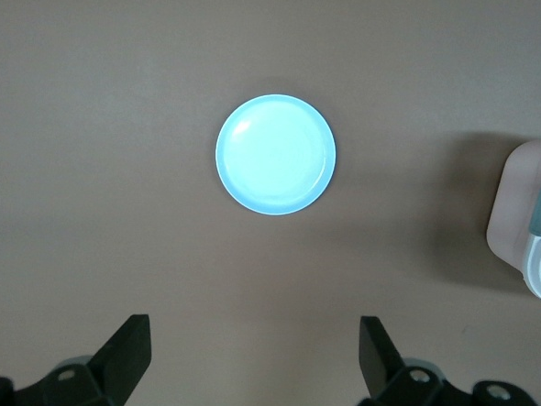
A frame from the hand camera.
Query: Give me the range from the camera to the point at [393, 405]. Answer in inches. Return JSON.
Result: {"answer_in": 3.5}
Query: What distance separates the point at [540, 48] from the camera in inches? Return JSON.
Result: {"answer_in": 21.0}
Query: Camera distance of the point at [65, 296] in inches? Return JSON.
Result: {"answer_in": 24.4}
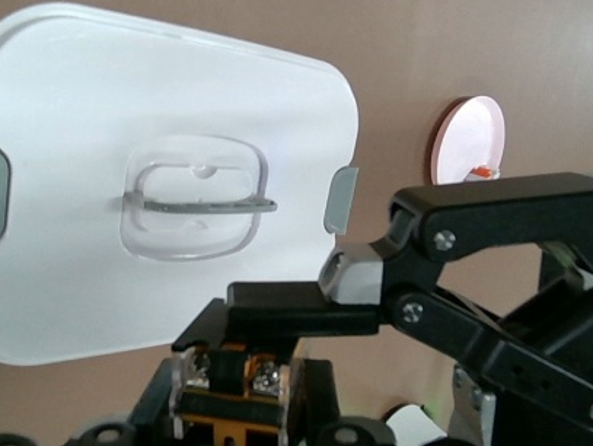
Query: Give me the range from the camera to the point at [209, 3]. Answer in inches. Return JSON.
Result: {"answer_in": 21.5}
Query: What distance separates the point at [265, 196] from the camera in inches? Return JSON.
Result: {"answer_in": 18.3}
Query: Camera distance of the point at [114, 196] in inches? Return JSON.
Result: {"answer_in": 14.8}
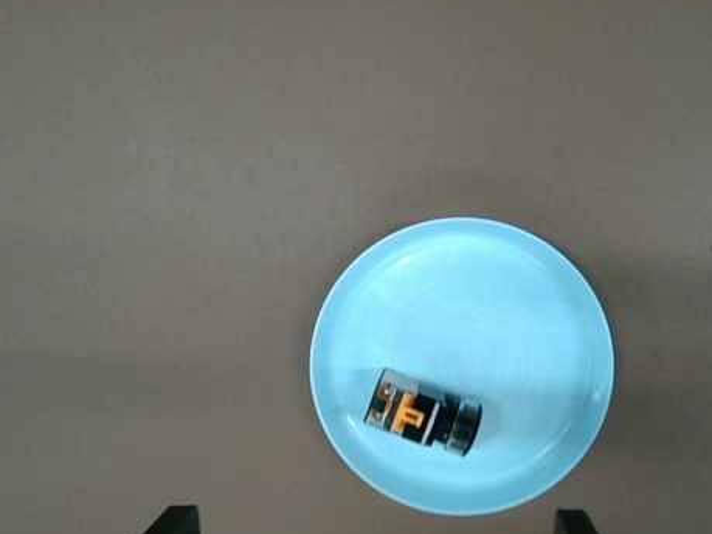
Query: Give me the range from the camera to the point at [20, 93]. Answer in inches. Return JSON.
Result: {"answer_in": 16.3}
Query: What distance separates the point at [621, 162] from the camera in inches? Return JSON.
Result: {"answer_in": 14.1}
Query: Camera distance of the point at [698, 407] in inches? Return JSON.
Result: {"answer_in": 14.1}
